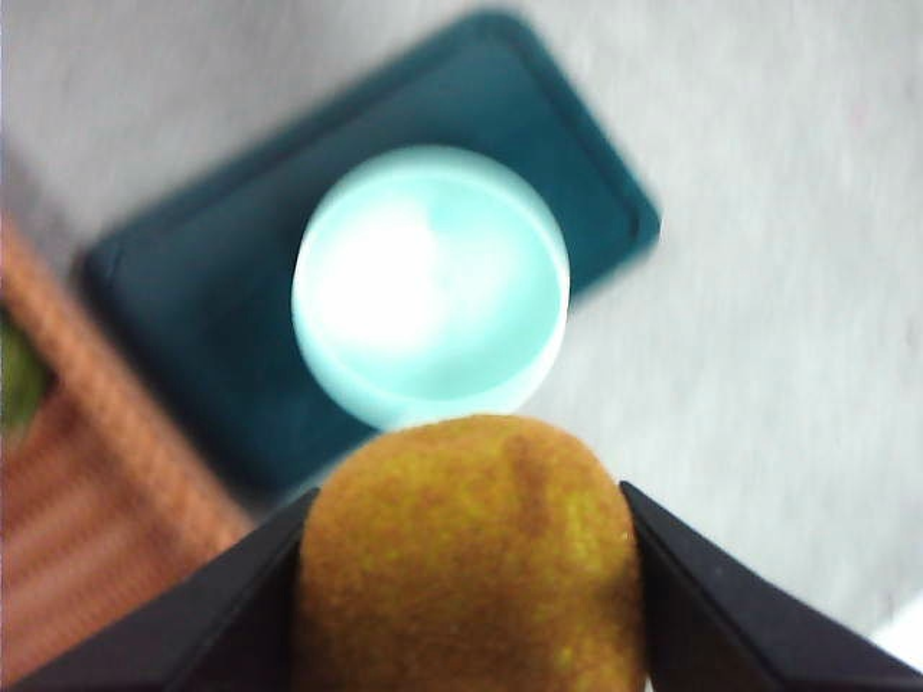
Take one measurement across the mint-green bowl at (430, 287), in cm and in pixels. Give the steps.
Real span: about 12.8 cm
Edges: (292, 304), (567, 263)
Span in the image = sqrt((567 - 292)^2 + (304 - 263)^2) = 278 px
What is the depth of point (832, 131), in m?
0.377
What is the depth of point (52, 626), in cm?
31.1
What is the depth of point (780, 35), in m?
0.377
